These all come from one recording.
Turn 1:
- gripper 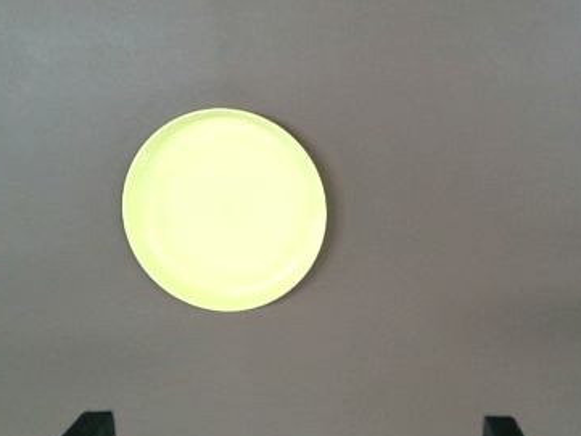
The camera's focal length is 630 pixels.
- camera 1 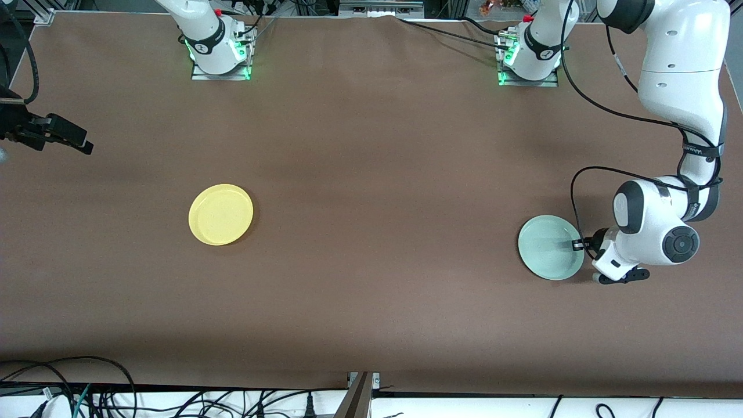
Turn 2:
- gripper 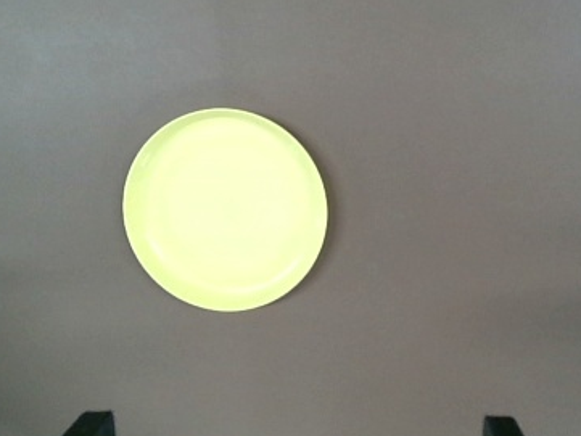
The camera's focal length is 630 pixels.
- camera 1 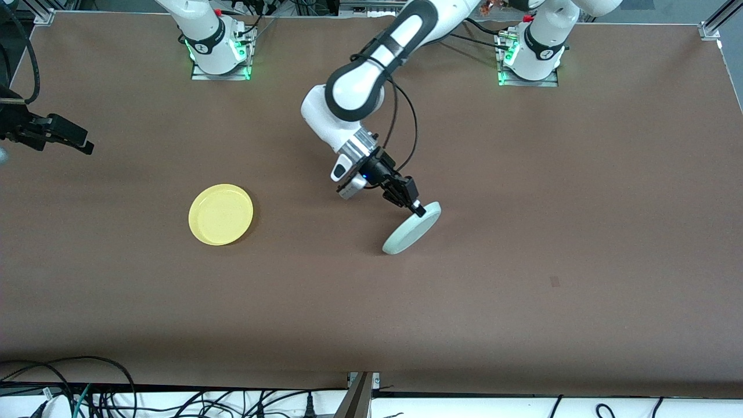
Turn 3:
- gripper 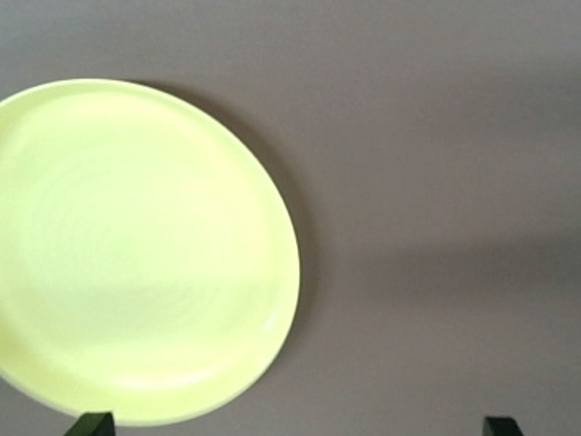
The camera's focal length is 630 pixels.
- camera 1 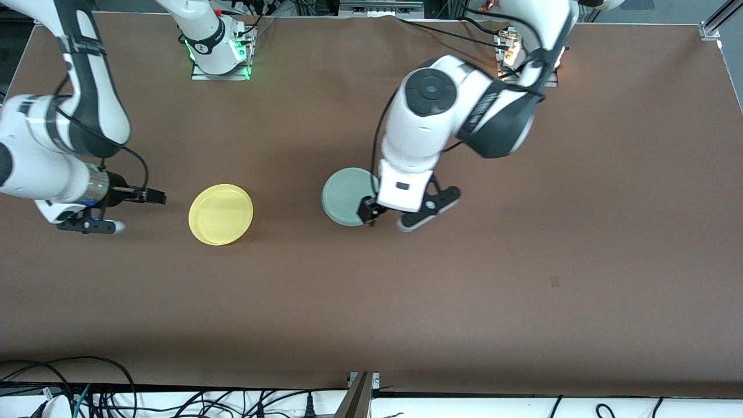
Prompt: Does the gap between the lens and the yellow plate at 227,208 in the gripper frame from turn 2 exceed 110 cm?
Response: Nope

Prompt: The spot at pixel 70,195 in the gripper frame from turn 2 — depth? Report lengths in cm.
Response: Roughly 59.7 cm

